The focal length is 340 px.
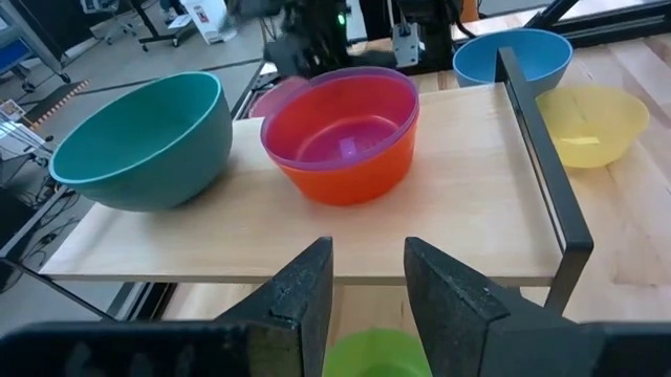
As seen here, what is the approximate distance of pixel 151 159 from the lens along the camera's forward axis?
23.1 cm

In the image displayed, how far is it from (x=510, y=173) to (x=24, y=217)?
2783 mm

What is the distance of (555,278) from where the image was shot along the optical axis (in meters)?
0.175

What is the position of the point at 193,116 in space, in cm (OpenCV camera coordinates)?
(-14.7, -7.6, 34.4)

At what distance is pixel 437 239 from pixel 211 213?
184 mm

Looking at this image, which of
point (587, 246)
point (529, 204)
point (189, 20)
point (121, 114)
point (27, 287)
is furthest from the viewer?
point (189, 20)

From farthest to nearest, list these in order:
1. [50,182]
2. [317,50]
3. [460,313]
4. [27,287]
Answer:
1. [50,182]
2. [27,287]
3. [317,50]
4. [460,313]

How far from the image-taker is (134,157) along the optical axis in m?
0.338

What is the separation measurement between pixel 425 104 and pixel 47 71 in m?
5.988

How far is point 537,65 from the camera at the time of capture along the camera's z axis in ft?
1.636

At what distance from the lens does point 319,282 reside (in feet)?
0.250

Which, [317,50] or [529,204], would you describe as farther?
[317,50]

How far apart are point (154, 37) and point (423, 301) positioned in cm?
525.4

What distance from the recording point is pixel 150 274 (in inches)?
10.00

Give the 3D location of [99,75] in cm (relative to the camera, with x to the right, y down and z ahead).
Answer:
(-297.3, -144.4, 417.3)

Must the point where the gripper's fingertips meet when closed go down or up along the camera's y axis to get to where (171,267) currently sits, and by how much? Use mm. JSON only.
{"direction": "down", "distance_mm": 38}

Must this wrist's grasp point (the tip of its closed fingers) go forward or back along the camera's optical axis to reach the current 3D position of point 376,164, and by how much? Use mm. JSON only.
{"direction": "forward", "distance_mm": 108}

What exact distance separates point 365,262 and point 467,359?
147mm

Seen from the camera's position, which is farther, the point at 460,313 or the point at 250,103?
the point at 250,103

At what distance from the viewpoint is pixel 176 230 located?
0.918 ft

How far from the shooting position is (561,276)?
0.171m

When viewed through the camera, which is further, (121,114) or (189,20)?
(189,20)

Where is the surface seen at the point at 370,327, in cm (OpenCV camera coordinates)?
(3.2, 13.3, 33.3)

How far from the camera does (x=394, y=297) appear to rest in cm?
34.7

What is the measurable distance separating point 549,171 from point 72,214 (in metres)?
2.790

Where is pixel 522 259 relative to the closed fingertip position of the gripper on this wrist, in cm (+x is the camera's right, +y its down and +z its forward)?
(9.2, 1.8, 7.8)

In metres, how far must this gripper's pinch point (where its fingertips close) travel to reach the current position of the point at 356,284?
0.109
